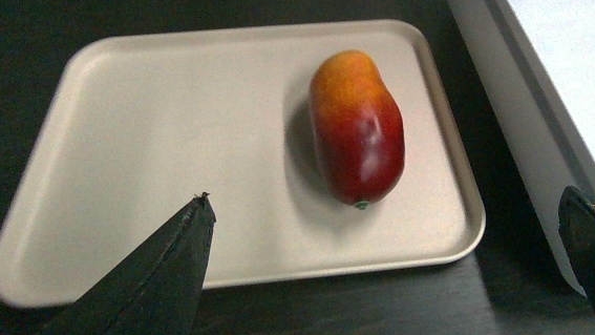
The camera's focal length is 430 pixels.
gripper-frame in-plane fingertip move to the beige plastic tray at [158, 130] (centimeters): 14.9 to the left and 9.9 down
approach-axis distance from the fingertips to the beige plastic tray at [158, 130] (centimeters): 19.5
